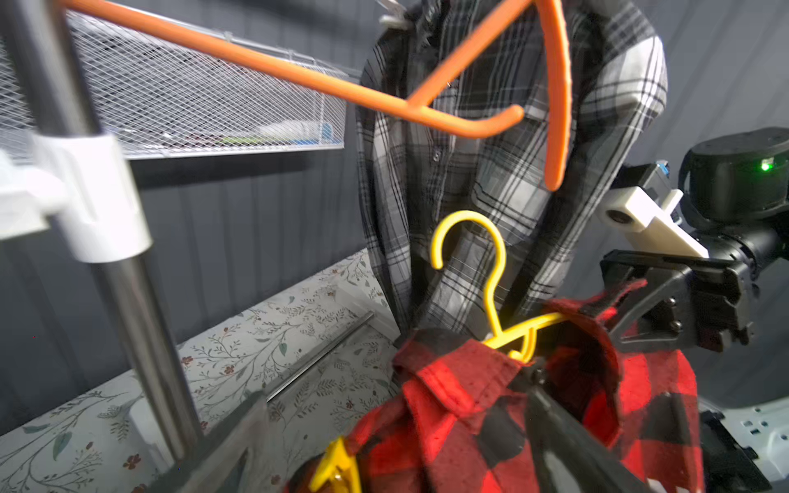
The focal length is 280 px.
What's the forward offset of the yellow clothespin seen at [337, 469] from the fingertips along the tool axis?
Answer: Approx. 24 millimetres
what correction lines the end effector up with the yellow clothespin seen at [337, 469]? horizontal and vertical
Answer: Left: 32 millimetres, down: 89 millimetres
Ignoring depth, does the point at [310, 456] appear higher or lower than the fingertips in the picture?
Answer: Lower
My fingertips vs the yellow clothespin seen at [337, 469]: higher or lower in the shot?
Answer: Higher
